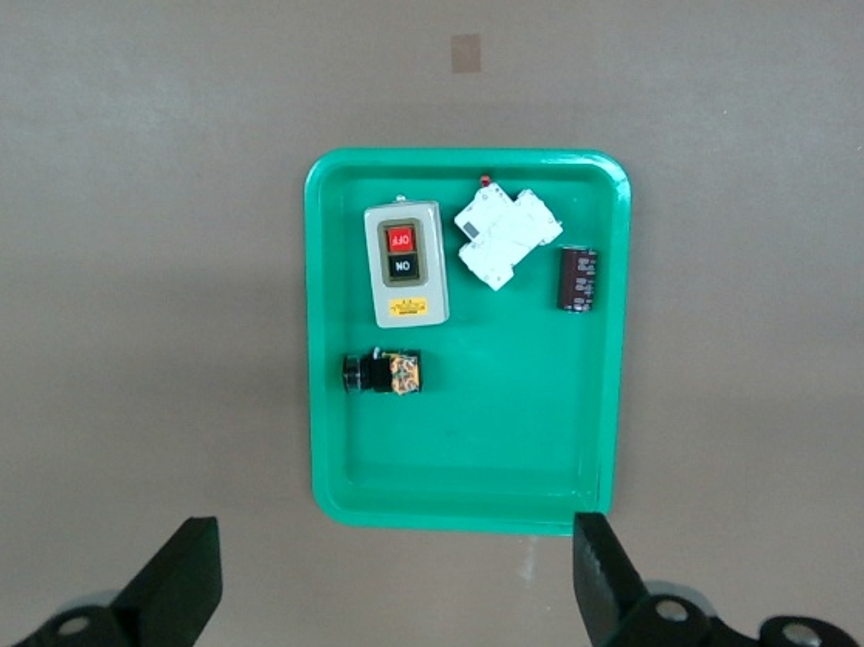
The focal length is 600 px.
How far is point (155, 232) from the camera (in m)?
0.534
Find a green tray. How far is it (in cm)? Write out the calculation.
Location: (503, 447)
Edge pixels: (464, 529), (468, 149)
Apparent size = √((468 - 464)² + (529 - 149)²) = 380 px
Actual size ≈ 33.2 cm
Depth = focal length · actual size / apparent size = 600 · 33.2 / 380 = 52.4 cm
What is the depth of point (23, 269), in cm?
54.9
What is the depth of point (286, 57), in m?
0.498
